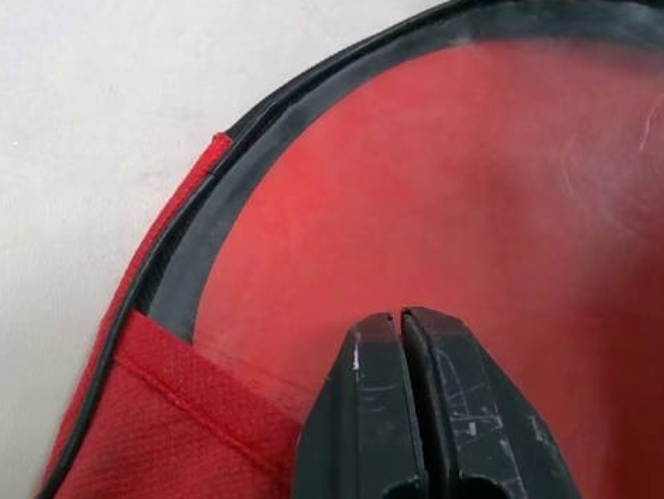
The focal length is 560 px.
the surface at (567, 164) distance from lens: 4.9 inches
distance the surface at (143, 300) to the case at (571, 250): 3.4 inches
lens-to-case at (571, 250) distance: 4.5 inches
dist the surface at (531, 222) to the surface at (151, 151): 3.1 inches
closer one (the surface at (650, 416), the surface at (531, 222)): The surface at (650, 416)
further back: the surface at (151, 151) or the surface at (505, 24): The surface at (505, 24)
